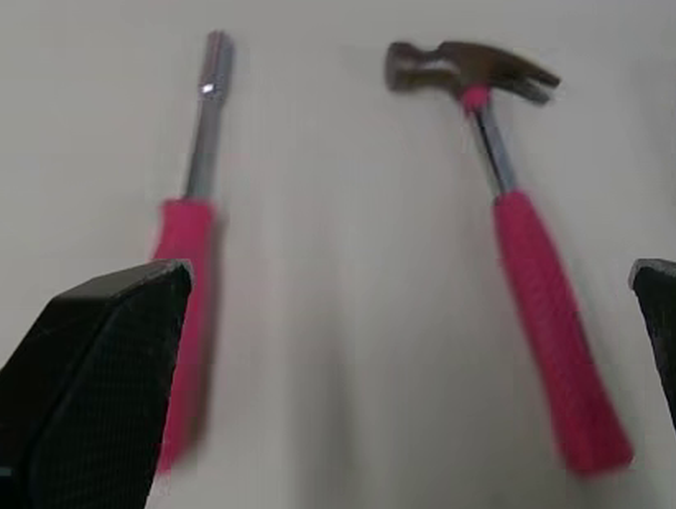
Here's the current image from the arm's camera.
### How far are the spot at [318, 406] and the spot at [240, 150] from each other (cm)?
10.1 centimeters.

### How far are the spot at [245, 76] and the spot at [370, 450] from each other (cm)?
15.6 centimeters.

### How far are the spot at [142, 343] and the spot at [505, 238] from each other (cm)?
18.1 centimeters.

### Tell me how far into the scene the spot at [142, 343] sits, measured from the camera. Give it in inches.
3.2 inches.

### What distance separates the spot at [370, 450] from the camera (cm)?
20.1 centimeters.

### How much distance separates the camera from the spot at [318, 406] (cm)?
20.6 centimeters.

